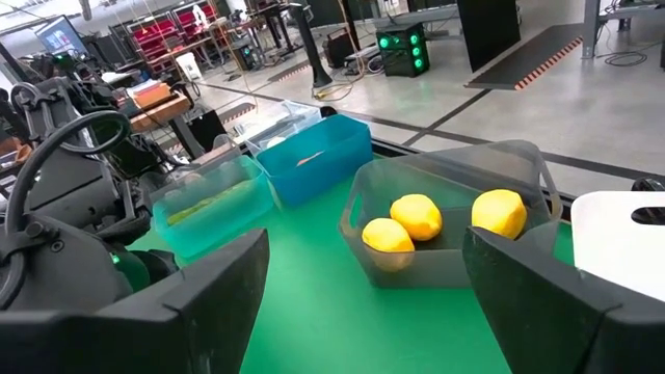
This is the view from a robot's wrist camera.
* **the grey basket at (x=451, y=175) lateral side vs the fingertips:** Right
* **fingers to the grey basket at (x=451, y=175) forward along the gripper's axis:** 32.4 cm
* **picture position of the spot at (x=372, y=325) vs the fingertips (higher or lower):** Lower
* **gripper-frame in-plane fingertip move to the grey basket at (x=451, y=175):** 14.3 cm to the right, 8.3 cm down
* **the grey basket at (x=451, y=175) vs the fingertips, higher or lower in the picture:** Higher
